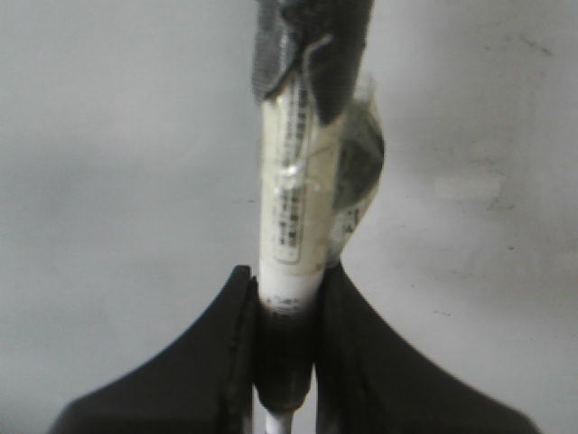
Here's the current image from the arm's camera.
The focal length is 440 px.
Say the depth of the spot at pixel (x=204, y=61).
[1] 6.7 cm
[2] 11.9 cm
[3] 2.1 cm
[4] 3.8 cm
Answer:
2
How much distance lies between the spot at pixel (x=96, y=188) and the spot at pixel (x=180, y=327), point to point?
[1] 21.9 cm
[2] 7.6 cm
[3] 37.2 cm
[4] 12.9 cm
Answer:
2
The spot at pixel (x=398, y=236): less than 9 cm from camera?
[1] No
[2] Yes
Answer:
1
